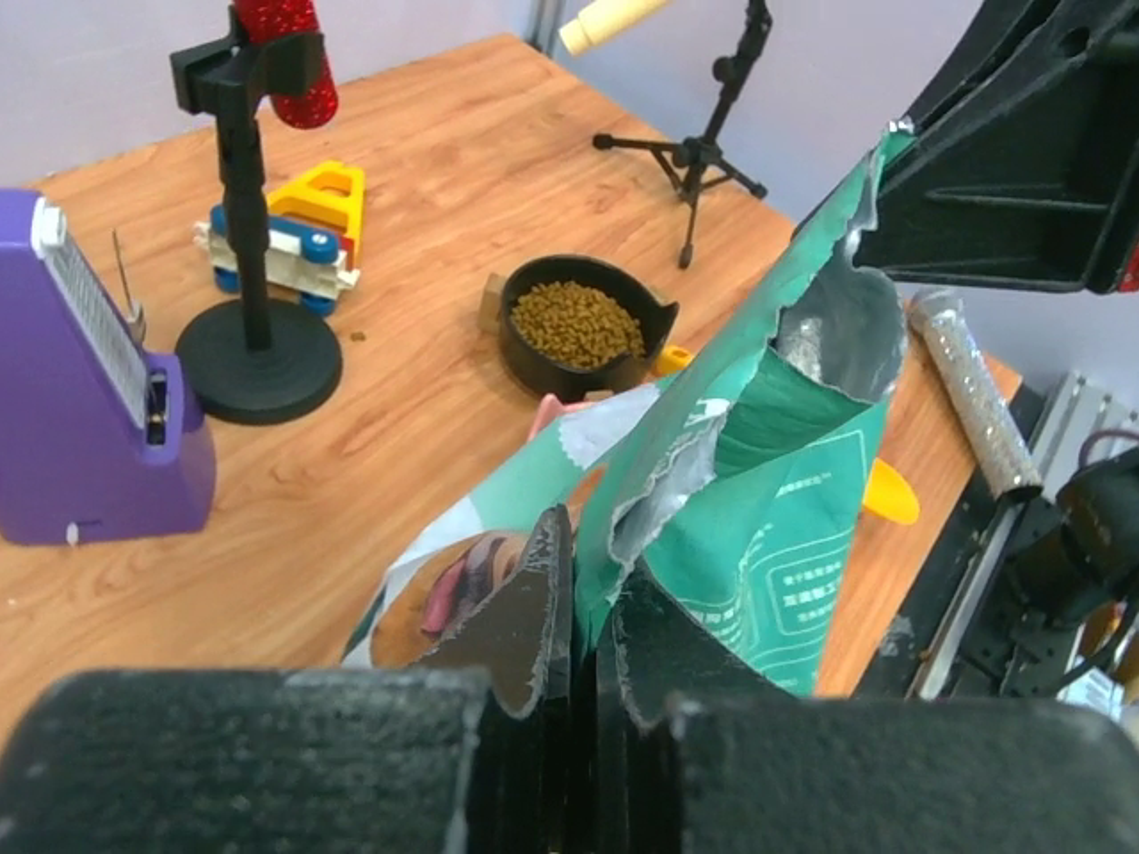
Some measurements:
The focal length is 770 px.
(1) Is the black bowl more than 0.3 m wide, edge to edge? Return a boolean.
Solution: False
(2) depth from camera for the yellow scoop at x=894, y=506
Give it in m. Number only.
Solution: 0.546
(3) Give me the range from the camera to the purple metronome. Give it in m. Number only.
Solution: 0.385
